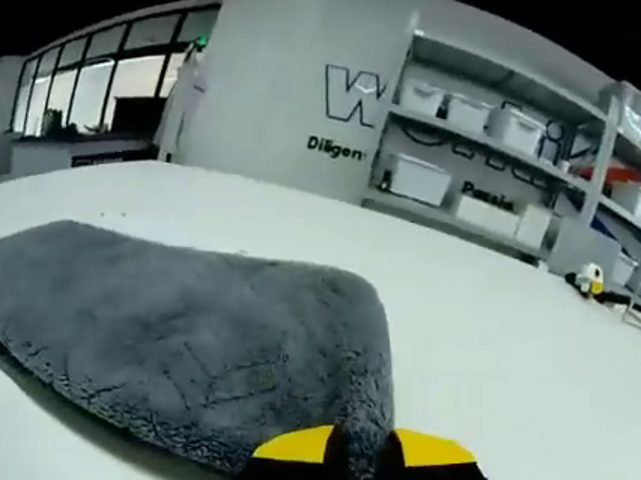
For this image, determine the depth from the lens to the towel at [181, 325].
0.144 meters
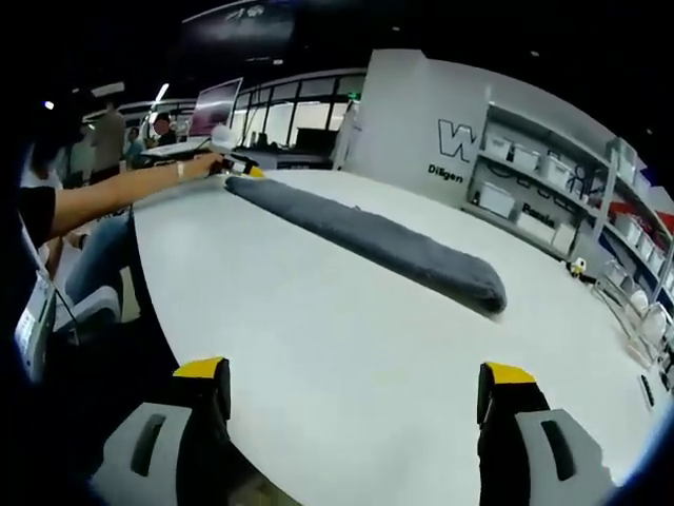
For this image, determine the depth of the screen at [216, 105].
0.553 meters
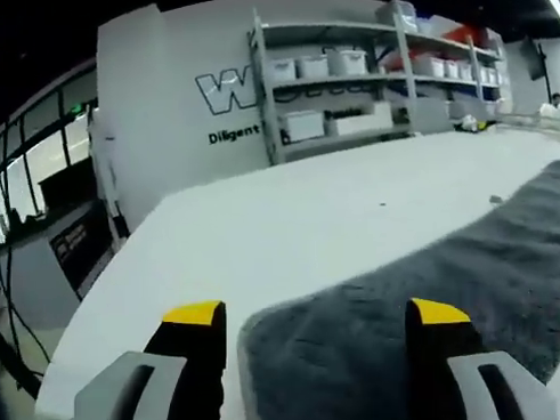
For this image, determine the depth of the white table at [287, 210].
0.432 meters
